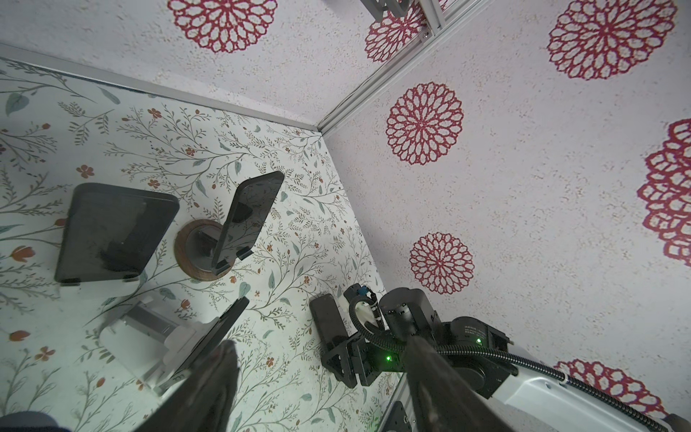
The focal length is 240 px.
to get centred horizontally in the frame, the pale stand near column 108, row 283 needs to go right.
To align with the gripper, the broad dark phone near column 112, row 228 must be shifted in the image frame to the right.
